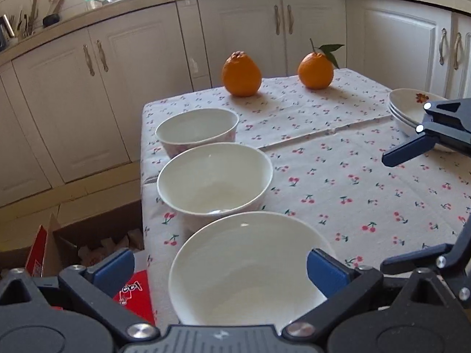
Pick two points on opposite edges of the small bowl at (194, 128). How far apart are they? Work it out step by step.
True size ~ 10.8 cm
Opposite edges: (159, 140), (239, 119)
Size in pixels = sqrt((239 - 159)**2 + (140 - 119)**2) = 83 px
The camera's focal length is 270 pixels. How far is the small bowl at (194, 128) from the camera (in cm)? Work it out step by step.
Distance from the camera = focal length * true size / size in pixels = 270 * 10.8 / 83 = 35.1 cm
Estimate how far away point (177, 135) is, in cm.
37.2
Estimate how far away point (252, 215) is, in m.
0.207
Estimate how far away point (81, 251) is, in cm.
73.7
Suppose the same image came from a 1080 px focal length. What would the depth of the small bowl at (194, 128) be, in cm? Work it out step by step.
Distance from the camera = focal length * true size / size in pixels = 1080 * 10.8 / 83 = 140.5 cm
